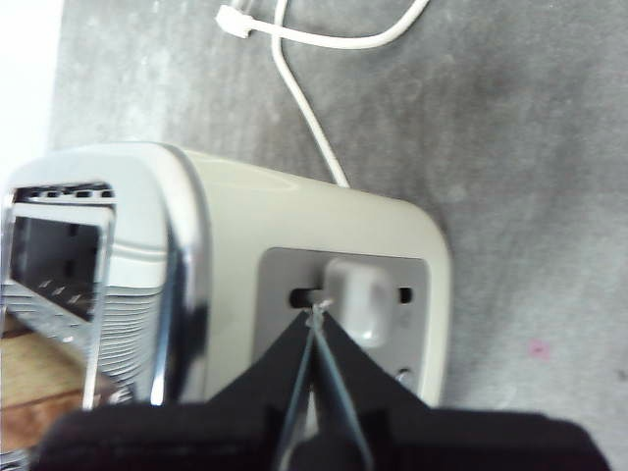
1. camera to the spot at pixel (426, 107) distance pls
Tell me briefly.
Approximately 28 centimetres.
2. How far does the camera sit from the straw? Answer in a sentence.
I don't see the straw anywhere in the frame.
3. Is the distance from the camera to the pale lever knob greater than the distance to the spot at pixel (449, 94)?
no
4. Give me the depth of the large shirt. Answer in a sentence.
I can't find the large shirt in this picture.
